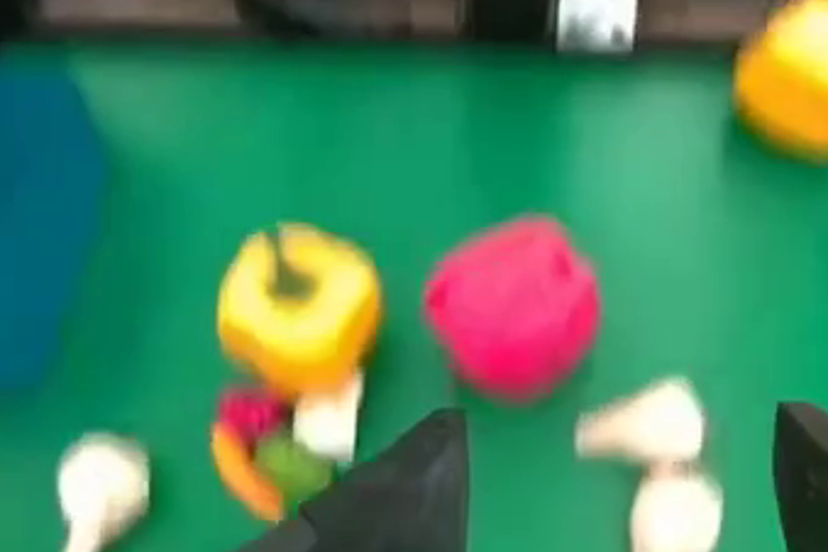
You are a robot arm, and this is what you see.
The width across the smooth yellow pepper near x=296, y=335 works out to 77 mm.
The estimated depth of the smooth yellow pepper near x=296, y=335 from the camera is 372 mm.
